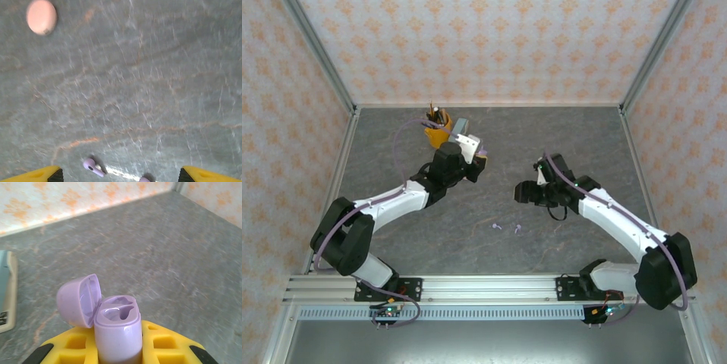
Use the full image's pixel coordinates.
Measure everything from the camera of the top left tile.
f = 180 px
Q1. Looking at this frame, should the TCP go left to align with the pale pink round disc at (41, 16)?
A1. Yes.

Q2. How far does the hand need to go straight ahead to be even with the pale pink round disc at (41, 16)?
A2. ~8.4 in.

